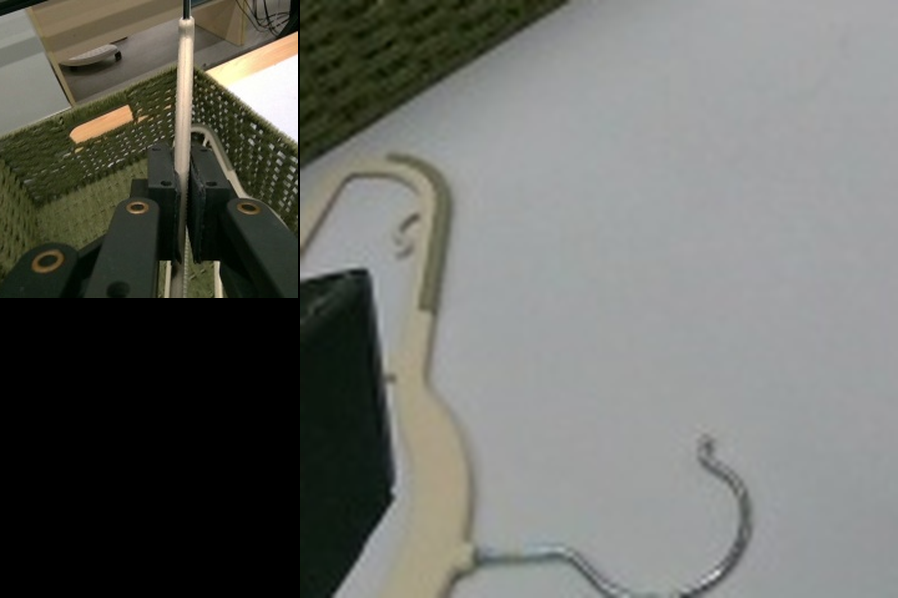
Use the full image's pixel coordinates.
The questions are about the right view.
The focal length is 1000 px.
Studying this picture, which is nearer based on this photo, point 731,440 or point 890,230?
point 731,440

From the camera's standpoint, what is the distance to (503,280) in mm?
378

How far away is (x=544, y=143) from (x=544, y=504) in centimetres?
19.5

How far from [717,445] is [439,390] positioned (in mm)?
102

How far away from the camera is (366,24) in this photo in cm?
47.5

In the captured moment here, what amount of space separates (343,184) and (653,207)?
154mm

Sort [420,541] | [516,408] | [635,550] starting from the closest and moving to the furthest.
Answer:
[635,550] < [420,541] < [516,408]

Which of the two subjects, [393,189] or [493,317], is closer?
[493,317]

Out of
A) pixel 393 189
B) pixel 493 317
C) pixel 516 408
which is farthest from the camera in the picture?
pixel 393 189

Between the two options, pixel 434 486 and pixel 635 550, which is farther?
pixel 434 486

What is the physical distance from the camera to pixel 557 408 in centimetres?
32.1

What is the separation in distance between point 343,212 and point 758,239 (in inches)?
7.44

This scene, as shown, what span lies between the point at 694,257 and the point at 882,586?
148 millimetres

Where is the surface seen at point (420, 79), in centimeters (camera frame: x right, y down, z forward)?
(-8.5, -10.8, 50.2)

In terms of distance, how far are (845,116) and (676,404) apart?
15.6 cm

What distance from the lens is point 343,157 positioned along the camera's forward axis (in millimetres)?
480

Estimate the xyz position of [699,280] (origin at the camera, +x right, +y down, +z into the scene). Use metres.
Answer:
(0.036, -0.006, 0.346)

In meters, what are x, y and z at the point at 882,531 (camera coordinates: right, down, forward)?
(0.074, 0.061, 0.253)

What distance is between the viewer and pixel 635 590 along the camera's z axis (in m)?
0.26

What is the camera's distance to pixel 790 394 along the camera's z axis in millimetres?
295

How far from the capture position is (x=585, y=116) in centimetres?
44.8

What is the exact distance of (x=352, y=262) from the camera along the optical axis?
1.363ft

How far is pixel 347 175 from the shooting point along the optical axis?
0.46 metres
